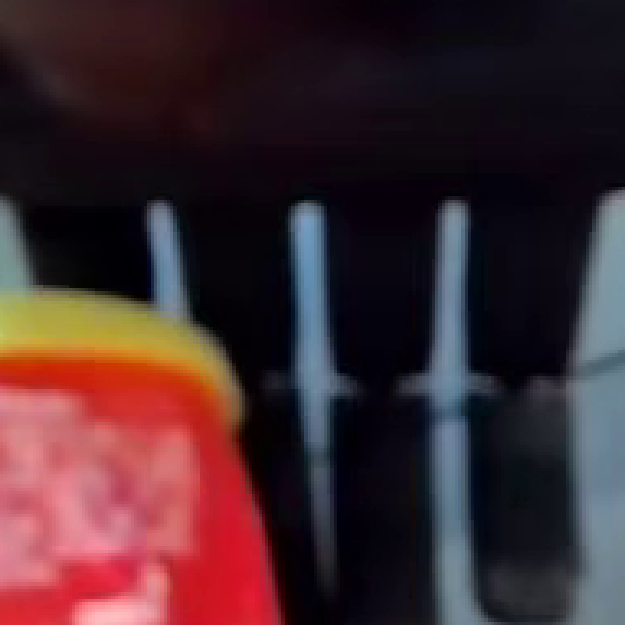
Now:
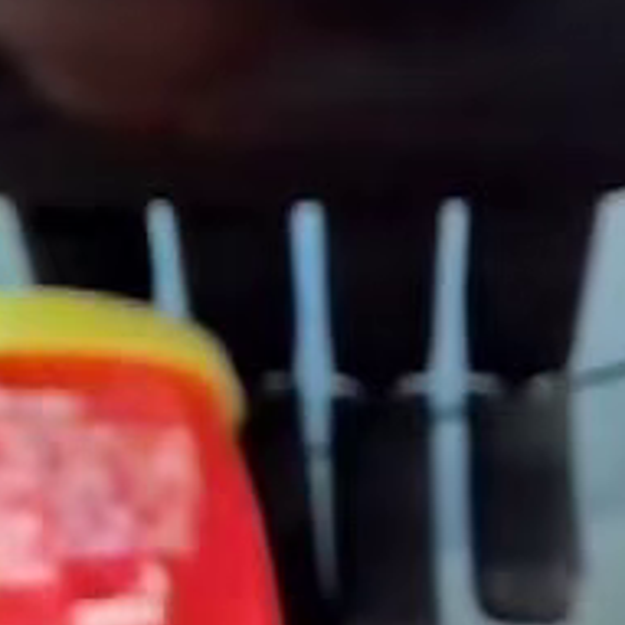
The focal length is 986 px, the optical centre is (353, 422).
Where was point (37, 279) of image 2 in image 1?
on the gripper
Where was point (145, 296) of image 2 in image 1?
on the gripper
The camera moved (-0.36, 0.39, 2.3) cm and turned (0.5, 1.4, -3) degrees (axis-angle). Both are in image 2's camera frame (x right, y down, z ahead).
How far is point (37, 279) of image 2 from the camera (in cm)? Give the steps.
In image 1: it moves with the camera, so can't triangulate
Depth ≈ 12.4 cm
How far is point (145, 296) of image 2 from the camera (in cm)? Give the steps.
In image 1: it moves with the camera, so can't triangulate
Depth ≈ 12.7 cm
